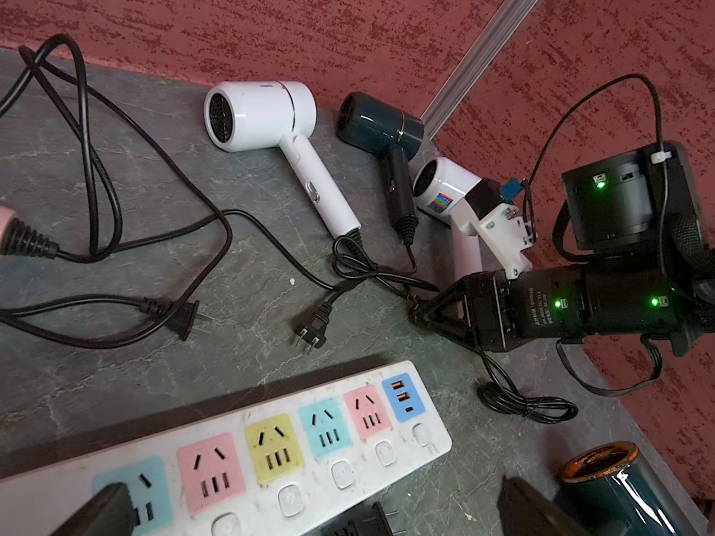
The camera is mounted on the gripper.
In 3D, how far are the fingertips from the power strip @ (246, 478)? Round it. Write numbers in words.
six inches
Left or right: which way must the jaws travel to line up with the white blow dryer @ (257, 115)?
left
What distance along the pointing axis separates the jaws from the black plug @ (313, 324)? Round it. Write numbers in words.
nine inches
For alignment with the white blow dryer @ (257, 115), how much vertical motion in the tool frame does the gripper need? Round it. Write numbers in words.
two inches up
